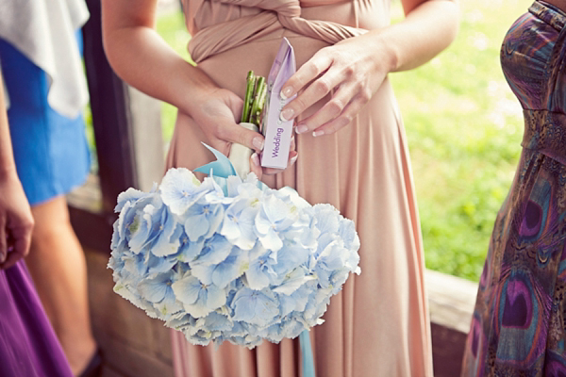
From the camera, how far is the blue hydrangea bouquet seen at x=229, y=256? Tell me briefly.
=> Along the camera's viewing axis, the blue hydrangea bouquet seen at x=229, y=256 is 74.7 cm out.
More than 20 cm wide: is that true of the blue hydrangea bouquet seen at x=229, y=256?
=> yes
